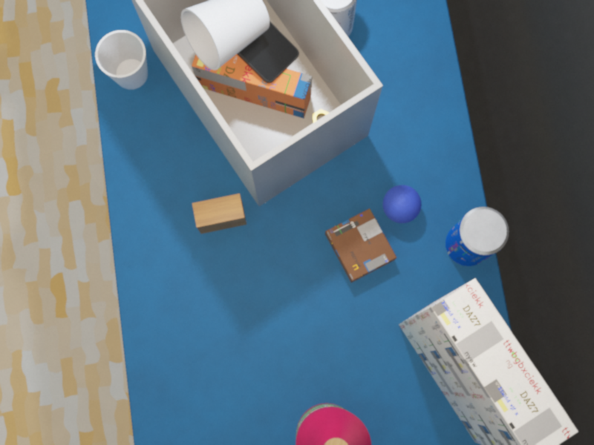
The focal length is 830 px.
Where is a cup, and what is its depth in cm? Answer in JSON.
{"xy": [223, 27], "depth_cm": 109.4}
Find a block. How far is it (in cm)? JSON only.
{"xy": [219, 213], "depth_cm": 119.3}
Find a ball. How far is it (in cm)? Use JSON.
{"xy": [402, 204], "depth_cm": 119.4}
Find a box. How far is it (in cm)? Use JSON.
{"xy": [485, 371], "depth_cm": 91.1}
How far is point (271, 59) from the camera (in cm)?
118.6
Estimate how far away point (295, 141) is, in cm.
104.2
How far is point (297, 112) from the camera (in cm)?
125.3
